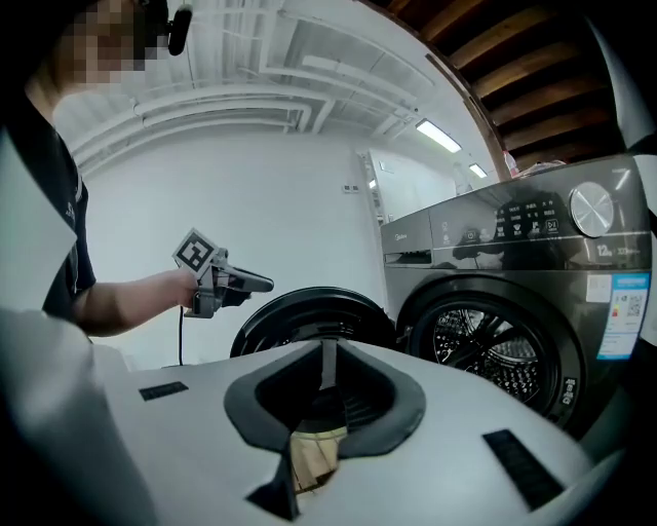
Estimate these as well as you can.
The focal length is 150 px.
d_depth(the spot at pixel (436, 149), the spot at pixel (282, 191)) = 0.92 metres.
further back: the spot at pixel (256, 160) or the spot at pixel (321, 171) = The spot at pixel (321, 171).
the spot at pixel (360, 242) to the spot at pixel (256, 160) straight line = 1.36 metres.
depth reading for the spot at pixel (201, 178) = 1.08 metres.
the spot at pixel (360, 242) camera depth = 1.64 metres.
